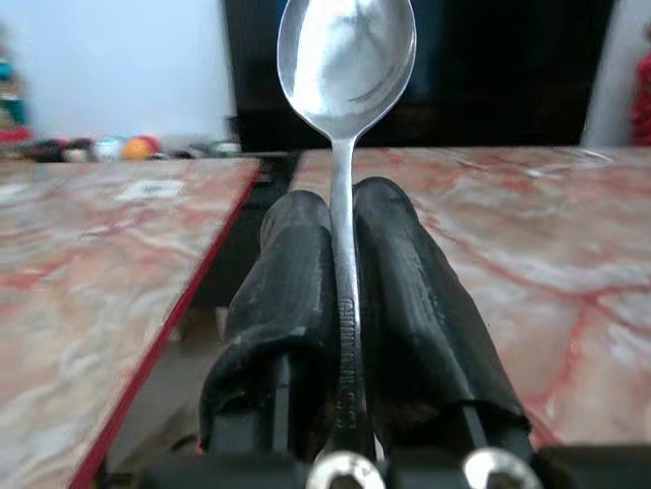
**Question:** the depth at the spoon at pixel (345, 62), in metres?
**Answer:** 0.119 metres

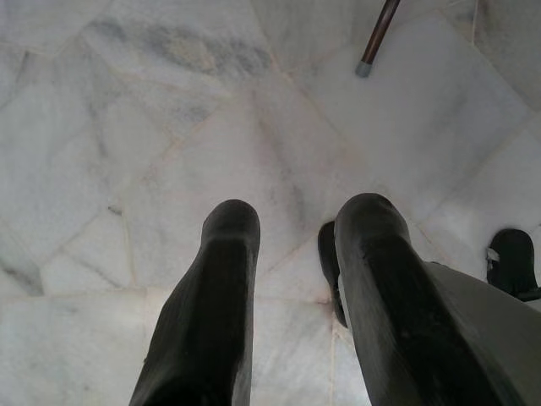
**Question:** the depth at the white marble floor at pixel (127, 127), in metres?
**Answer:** 0.648 metres

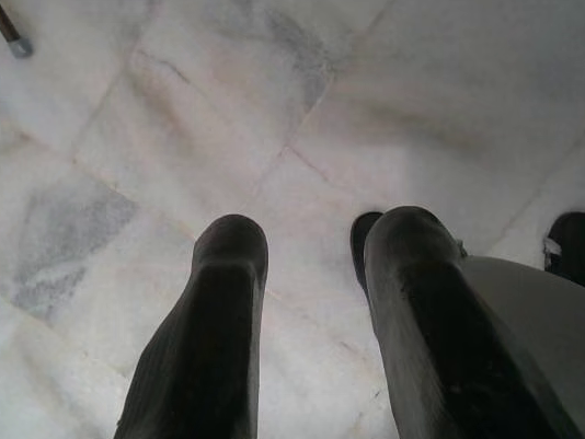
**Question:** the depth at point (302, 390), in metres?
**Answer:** 0.621 metres

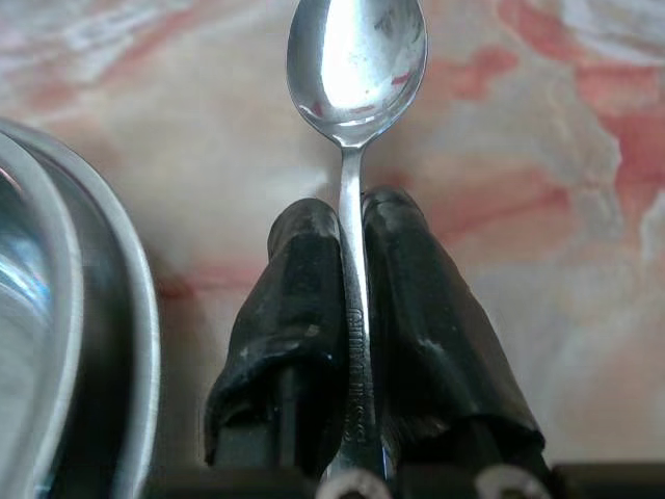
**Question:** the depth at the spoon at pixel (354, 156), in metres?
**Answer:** 0.118 metres

